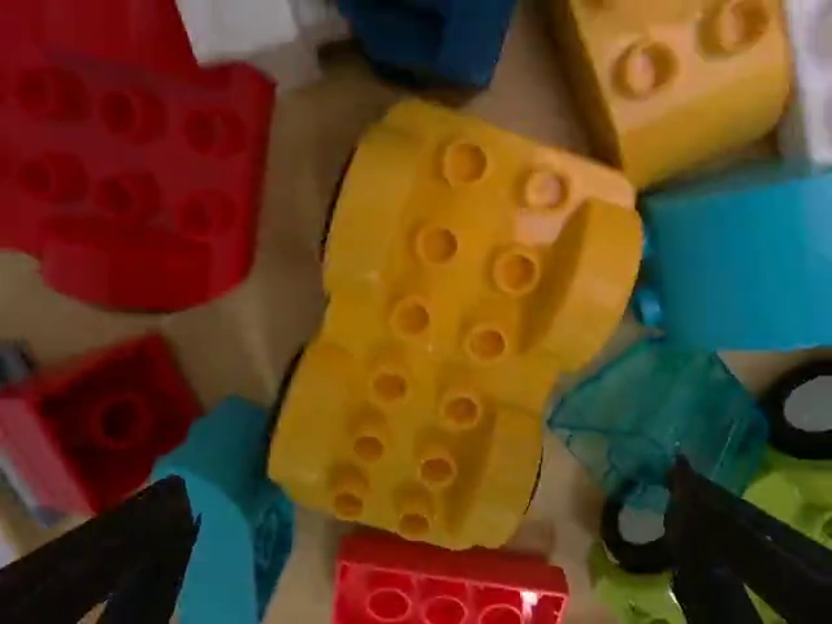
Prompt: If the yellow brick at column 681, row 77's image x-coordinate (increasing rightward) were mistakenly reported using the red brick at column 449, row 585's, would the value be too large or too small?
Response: too small

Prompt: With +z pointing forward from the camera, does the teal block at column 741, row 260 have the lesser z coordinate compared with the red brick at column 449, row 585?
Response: yes

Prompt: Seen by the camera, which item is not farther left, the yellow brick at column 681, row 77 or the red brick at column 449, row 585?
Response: the yellow brick

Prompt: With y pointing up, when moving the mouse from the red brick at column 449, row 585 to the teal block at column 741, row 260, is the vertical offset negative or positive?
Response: positive

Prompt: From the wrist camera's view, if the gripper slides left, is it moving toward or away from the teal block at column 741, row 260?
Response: away from

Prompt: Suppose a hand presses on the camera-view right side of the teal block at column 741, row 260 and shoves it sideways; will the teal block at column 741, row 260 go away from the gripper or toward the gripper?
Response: toward the gripper

